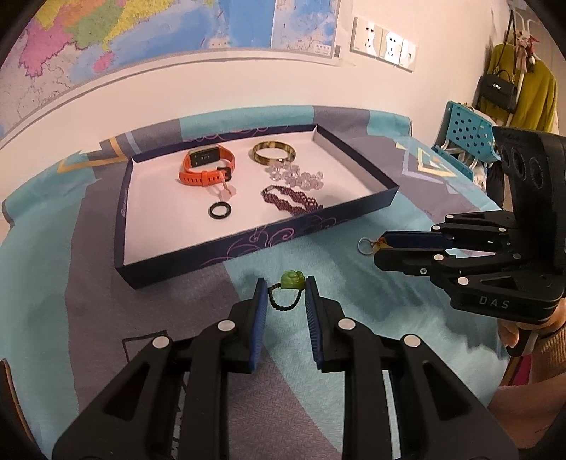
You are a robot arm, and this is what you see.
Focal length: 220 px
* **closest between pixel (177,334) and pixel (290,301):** Pixel (177,334)
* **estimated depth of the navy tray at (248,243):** 6.8 inches
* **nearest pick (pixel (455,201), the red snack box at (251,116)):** Not found
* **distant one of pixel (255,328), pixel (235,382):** Pixel (235,382)
